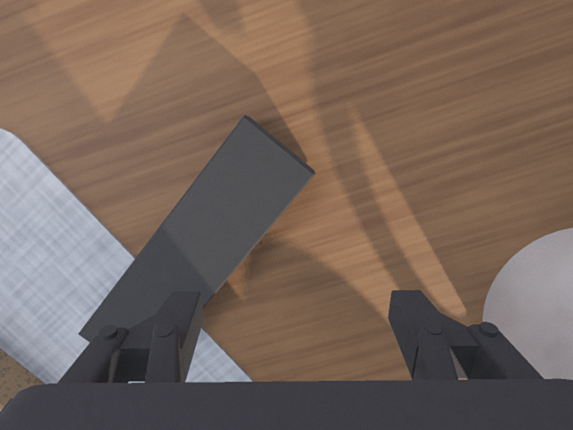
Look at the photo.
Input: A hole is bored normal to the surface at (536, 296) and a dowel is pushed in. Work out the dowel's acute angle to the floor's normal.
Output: 88 degrees.
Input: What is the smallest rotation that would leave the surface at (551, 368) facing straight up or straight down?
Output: 89 degrees.
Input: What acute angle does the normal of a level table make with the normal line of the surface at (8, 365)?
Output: 90 degrees.
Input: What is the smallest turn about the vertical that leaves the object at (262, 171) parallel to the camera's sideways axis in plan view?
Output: 51 degrees.
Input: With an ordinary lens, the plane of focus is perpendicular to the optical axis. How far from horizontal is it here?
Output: 12 degrees.
